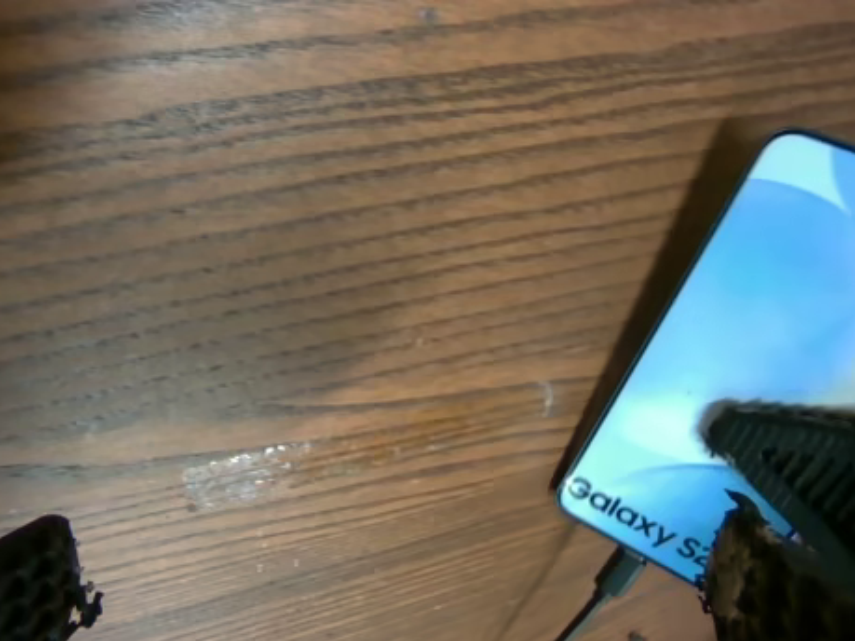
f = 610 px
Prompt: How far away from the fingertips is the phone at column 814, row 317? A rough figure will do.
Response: Close to 17 cm.

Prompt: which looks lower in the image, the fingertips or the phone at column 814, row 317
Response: In the image, the fingertips appear lower than the phone at column 814, row 317.

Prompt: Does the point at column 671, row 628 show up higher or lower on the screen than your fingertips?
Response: In the photo, the point at column 671, row 628 appears lower than the fingertips.

